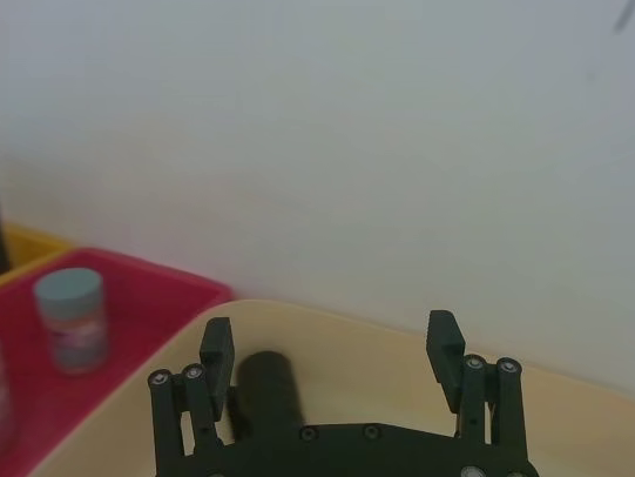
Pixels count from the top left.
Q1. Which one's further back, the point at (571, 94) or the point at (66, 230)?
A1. the point at (66, 230)

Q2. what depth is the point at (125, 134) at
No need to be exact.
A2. about 400 mm

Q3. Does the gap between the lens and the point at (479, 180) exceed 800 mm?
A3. no

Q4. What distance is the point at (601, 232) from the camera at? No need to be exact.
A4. about 303 mm

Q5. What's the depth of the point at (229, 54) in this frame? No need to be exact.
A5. about 341 mm

